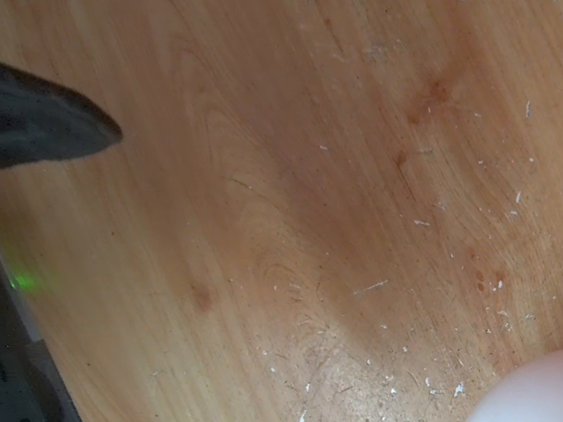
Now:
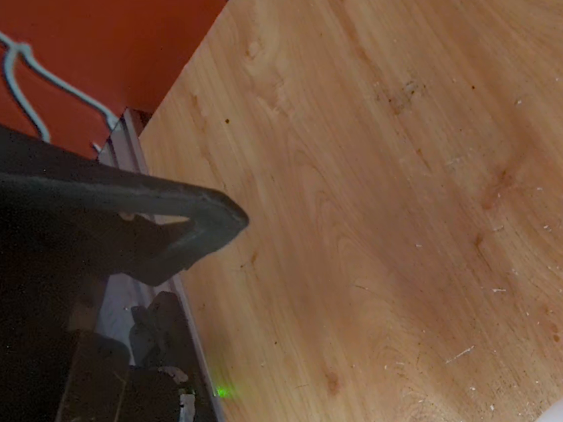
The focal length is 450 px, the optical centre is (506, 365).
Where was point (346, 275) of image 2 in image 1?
[220, 163]
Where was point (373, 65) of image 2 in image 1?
out of view
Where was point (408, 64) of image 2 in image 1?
out of view
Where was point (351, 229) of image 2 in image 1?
[227, 103]
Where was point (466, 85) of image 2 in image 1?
out of view
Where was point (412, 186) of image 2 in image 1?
[316, 67]
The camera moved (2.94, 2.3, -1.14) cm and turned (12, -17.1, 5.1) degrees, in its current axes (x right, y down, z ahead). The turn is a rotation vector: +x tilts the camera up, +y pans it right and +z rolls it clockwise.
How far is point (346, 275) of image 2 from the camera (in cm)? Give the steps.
Match in image 1: (220, 163)
Lens distortion: small, but non-square pixels can throw off triangulation
Estimated depth ~ 31.8 cm
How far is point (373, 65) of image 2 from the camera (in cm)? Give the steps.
Match in image 1: out of view, so can't triangulate
Estimated depth ~ 31.9 cm
